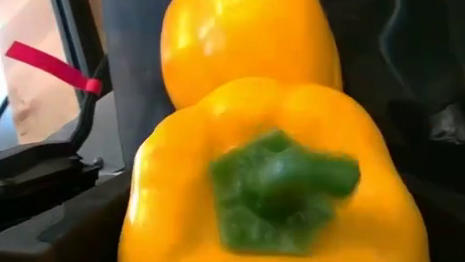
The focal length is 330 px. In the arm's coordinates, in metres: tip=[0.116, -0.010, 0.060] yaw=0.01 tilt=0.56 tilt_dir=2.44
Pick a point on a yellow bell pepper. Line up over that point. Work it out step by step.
Yellow bell pepper: at (233, 233)
Spot straight below the gripper: (262, 177)
Gap right in the picture ≈ 0.009 m (measured parallel to the ground, though from here the point appears left of the landing spot)
Gap up in the picture ≈ -0.005 m
Picture right, in the arm's axes = (cos(yaw), sin(yaw)) = (cos(0.01), sin(0.01)) = (1.000, 0.010)
Picture up, in the arm's axes = (-sin(yaw), cos(yaw)) = (-0.010, 1.000)
Move = gap right × picture right + gap up × picture up = 0.009 × (1.000, 0.010) + (-0.005) × (-0.010, 1.000) = (0.009, -0.005) m
Target = tip + move = (0.116, -0.010) + (0.009, -0.005) = (0.125, -0.015) m
Length of the move = √(0.009² + (-0.005)²) = 0.010 m
Lined up before the move (within 0.02 m)? 0.010 < 0.02, so yes
